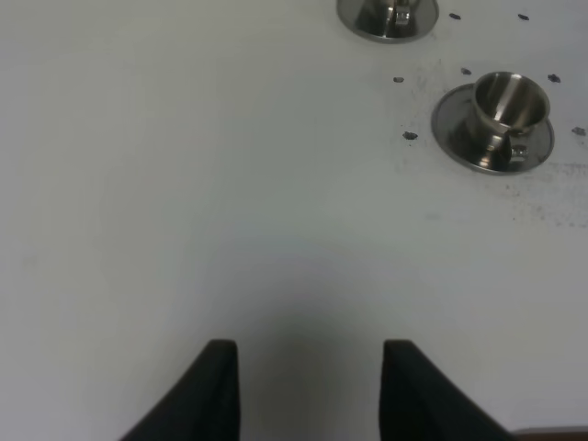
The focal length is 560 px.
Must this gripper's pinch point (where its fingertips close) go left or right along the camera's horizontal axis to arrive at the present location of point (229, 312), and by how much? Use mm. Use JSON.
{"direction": "left", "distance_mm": 49}

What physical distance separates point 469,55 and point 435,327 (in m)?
0.27

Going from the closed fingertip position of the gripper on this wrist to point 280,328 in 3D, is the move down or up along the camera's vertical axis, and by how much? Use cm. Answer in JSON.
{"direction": "down", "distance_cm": 3.8}

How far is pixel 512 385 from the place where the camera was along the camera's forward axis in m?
0.35

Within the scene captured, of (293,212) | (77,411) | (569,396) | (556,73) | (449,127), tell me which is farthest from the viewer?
(556,73)

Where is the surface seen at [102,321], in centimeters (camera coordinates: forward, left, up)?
(35.7, 12.5, -6.2)

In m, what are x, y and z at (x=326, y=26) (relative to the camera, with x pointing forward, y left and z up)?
(0.514, -0.025, 0.181)

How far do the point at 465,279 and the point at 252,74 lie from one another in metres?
0.24

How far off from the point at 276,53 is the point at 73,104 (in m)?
0.17

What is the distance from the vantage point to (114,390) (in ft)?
1.10

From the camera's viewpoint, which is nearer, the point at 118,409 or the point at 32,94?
the point at 118,409

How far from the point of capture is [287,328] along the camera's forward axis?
36.2 centimetres

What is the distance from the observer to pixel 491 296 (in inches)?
15.03

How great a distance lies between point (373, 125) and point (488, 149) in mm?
91

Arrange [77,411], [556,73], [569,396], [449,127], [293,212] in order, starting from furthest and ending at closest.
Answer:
[556,73] > [449,127] > [293,212] > [569,396] > [77,411]

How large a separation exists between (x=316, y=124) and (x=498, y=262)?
176 mm

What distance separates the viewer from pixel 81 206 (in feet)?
1.31

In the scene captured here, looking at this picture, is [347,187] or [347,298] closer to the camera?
[347,298]

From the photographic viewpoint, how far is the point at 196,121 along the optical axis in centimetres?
44.6

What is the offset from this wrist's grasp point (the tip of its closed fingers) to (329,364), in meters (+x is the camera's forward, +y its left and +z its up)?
(0.228, -0.016, -0.058)

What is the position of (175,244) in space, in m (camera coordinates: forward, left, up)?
(0.388, 0.086, -0.014)

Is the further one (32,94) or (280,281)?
(32,94)

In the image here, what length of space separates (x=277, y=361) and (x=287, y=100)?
220 mm

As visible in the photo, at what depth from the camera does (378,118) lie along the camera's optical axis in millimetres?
459

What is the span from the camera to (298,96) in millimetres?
467

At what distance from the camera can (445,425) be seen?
0.09m

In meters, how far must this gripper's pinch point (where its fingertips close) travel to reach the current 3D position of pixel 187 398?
0.04
